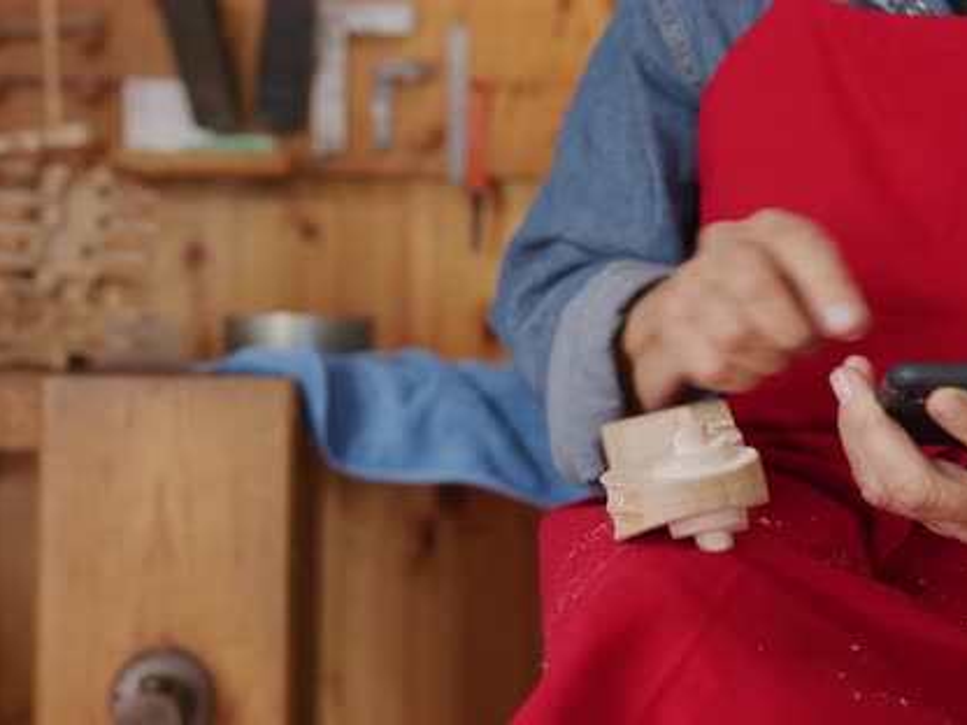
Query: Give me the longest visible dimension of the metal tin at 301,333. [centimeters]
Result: The estimate for the length of the metal tin at 301,333 is 13.8 cm.
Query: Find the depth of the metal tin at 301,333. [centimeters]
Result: The camera is separated from the metal tin at 301,333 by 195.4 cm.
